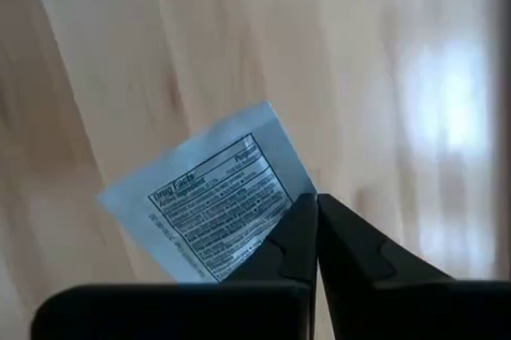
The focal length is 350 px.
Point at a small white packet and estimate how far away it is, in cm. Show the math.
Pixel: (202, 204)
Endpoints: (144, 246), (296, 155)
Span in pixels = sqrt((296 - 144)^2 + (246 - 155)^2) = 177 px
Real span: about 5.3 cm
Depth = focal length * real span / span in pixels = 350 * 5.3 / 177 = 10.5 cm
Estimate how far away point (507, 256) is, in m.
0.35
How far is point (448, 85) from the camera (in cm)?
25.7
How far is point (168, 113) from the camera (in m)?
0.16
